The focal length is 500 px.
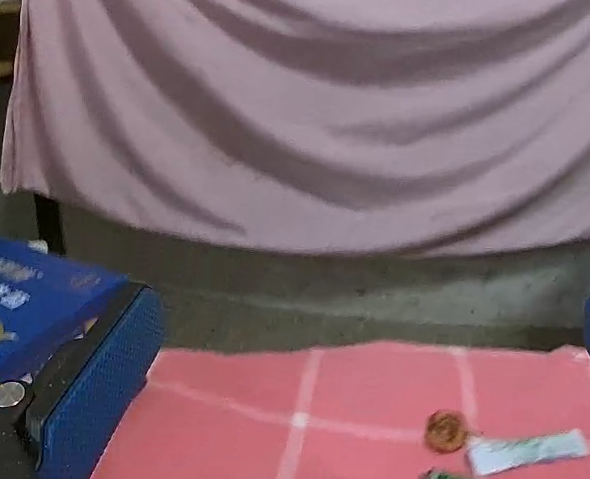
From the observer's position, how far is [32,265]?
0.26m

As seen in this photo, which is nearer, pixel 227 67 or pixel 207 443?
pixel 207 443

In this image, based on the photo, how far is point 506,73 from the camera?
0.88 meters

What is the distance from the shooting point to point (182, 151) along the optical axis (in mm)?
999

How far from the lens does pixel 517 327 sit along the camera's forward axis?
117.5 centimetres

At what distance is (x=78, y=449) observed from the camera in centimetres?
7.6

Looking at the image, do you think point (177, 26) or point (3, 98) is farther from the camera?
point (3, 98)

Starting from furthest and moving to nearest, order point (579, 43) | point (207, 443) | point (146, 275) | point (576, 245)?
point (146, 275) → point (576, 245) → point (579, 43) → point (207, 443)

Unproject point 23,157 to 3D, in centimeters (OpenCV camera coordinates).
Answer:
(-60.9, -15.2, 97.3)

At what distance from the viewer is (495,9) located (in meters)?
0.82

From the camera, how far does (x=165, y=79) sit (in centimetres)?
94.4

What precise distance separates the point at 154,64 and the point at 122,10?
134 millimetres

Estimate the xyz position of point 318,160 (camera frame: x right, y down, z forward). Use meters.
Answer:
(0.045, -0.156, 0.973)

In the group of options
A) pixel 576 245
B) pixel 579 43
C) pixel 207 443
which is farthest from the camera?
pixel 576 245

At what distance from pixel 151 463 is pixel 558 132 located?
3.173 ft

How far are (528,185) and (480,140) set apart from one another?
0.467 feet

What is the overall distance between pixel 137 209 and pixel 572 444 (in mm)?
954

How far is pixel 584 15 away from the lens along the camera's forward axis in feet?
2.64

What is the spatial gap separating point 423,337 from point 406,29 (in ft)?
2.33

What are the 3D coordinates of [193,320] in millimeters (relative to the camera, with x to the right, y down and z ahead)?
(-251, 203, 1200)

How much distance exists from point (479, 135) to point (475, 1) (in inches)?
10.67

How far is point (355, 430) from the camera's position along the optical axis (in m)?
0.28

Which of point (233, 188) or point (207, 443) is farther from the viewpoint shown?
point (233, 188)
